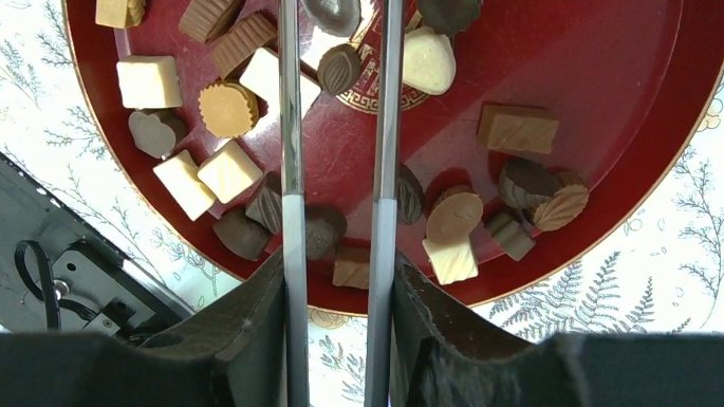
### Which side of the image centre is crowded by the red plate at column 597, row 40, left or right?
right

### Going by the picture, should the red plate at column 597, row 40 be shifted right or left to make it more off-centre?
right

